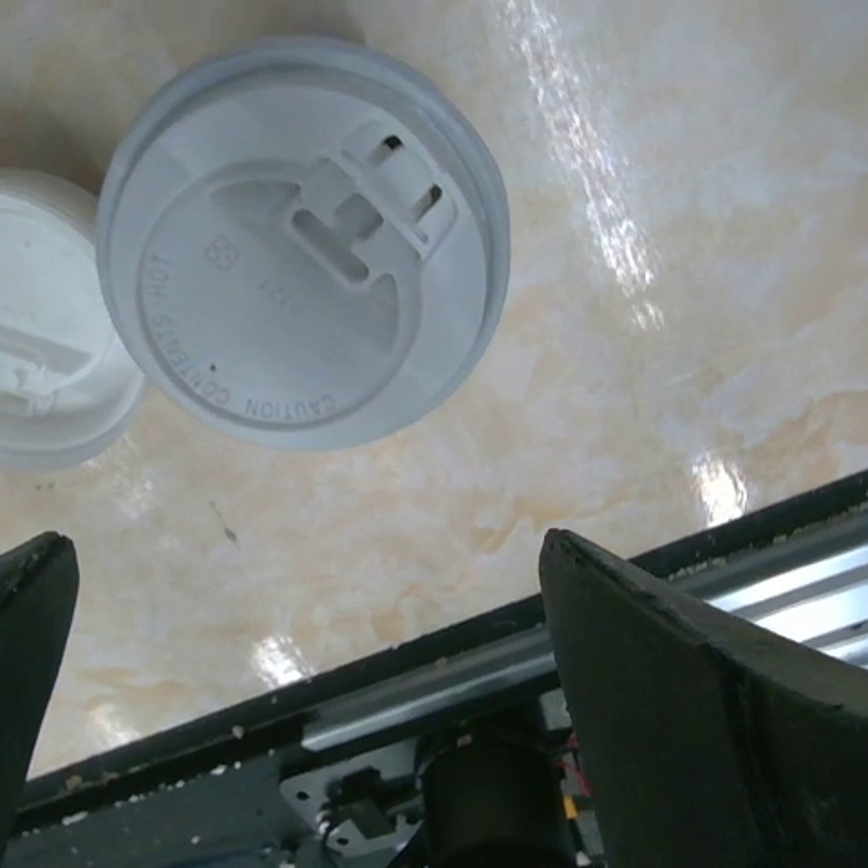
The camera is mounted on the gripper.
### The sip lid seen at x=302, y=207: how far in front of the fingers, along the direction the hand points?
Estimated 5.2 cm.

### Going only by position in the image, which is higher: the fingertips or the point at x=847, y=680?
In the image, the fingertips appear higher than the point at x=847, y=680.

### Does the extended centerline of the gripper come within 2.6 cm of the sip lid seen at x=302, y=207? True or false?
false

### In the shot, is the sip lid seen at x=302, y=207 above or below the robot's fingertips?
The sip lid seen at x=302, y=207 appears above the robot's fingertips in the shot.

